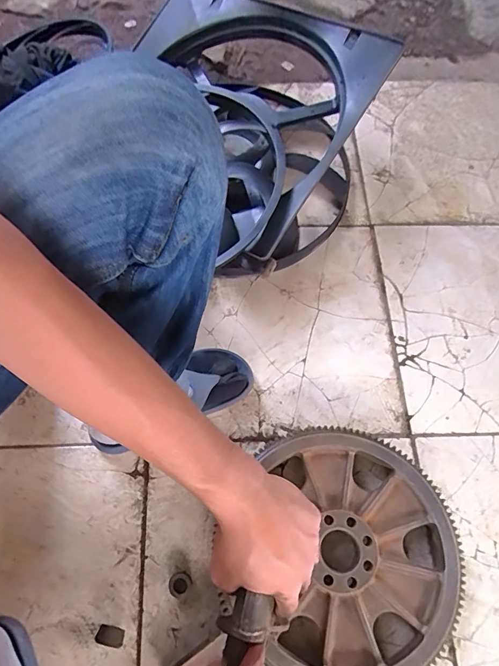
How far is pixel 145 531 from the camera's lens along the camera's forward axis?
54.7 centimetres

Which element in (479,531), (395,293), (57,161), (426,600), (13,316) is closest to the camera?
(13,316)

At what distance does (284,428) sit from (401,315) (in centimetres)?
29.4

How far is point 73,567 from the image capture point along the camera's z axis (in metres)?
0.52

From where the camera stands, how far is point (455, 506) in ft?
1.90

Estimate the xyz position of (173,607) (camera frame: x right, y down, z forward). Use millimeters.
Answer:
(-101, 366, 507)

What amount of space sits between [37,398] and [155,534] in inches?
11.04

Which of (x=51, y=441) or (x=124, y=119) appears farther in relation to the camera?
(x=51, y=441)

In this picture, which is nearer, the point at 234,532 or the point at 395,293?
the point at 234,532

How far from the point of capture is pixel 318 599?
48.9 cm

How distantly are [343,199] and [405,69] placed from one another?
419 mm

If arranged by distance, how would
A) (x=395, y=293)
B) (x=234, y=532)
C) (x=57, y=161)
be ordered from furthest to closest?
(x=395, y=293) > (x=234, y=532) > (x=57, y=161)

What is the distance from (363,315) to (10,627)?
0.68 metres

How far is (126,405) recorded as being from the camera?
25.1 cm

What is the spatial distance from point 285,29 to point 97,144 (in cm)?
68.2

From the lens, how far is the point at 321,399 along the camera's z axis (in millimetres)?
652

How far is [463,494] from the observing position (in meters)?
0.59

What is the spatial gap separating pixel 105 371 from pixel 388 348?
0.56m

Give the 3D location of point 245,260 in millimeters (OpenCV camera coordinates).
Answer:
(-7, -113, 666)

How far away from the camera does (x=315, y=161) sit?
0.89m

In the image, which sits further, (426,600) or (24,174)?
(426,600)

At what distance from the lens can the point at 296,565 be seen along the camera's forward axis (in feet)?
1.04

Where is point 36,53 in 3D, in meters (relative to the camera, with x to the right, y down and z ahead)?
(-0.370, -0.479, 0.736)
